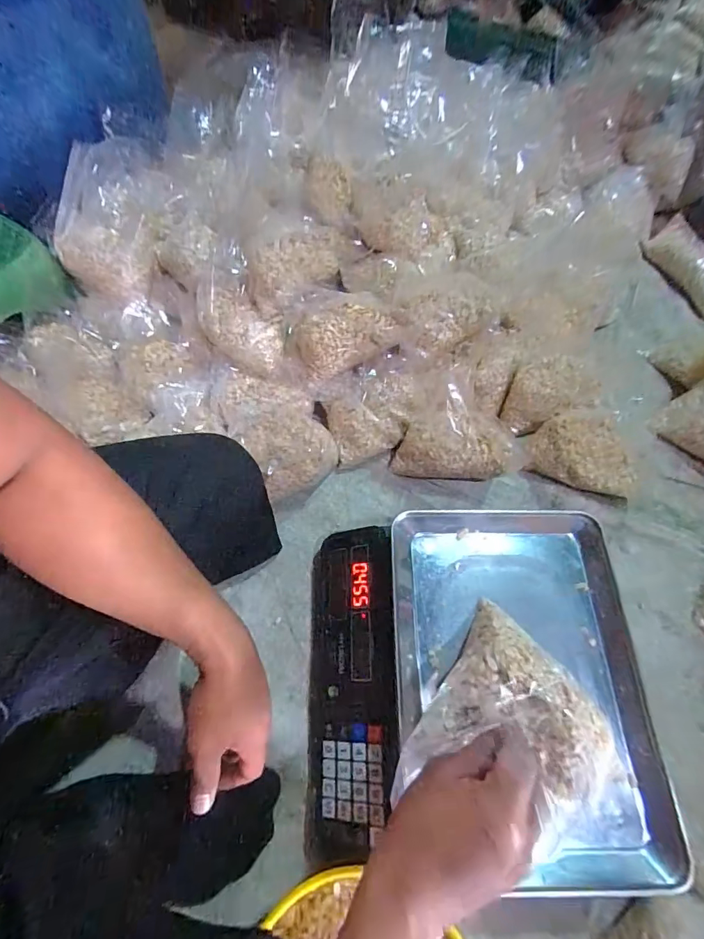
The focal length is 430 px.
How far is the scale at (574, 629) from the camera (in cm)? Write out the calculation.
Endpoints: (305, 843), (689, 843)
True size ~ 42.1 cm
Size in pixels = 689 - 305 = 384 px
Depth = focal length * true size / size in pixels = 430 * 42.1 / 384 = 47.1 cm
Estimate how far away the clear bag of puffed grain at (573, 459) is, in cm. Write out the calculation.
Endpoints: (525, 467), (633, 467)
True size ~ 15.4 cm
Size in pixels = 633 - 525 = 108 px
Depth = focal length * true size / size in pixels = 430 * 15.4 / 108 = 61.3 cm
